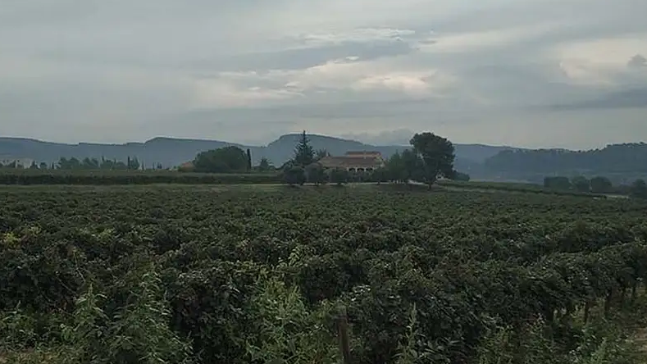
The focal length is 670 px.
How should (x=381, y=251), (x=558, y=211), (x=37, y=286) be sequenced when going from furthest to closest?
(x=558, y=211)
(x=381, y=251)
(x=37, y=286)

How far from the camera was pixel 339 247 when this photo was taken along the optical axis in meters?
16.7

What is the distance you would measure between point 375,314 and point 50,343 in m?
5.44

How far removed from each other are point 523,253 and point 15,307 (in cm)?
1380

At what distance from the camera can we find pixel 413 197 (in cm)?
7194

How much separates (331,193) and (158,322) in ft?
223

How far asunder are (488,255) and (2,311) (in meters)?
12.2

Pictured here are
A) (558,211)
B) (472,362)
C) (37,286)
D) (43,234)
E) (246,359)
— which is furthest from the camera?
(558,211)

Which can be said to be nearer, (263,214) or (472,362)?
(472,362)

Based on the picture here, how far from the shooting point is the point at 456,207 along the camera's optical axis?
52.3 meters

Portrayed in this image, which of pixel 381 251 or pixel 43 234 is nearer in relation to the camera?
pixel 43 234

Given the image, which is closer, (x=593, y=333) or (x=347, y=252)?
(x=593, y=333)

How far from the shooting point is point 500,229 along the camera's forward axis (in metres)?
24.7

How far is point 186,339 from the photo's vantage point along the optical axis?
30.9ft

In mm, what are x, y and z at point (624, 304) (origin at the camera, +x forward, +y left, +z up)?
(17066, -7590, -3097)

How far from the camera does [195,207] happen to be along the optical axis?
38282 mm

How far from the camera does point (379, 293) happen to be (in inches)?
314

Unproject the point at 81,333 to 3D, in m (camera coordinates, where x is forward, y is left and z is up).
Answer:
(8.47, 3.11, -1.94)

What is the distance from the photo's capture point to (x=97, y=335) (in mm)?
8429

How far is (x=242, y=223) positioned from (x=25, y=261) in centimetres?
1276

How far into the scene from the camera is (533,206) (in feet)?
187

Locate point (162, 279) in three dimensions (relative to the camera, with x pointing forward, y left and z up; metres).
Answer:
(9.88, 2.40, -1.45)

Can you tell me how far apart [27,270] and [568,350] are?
897 centimetres
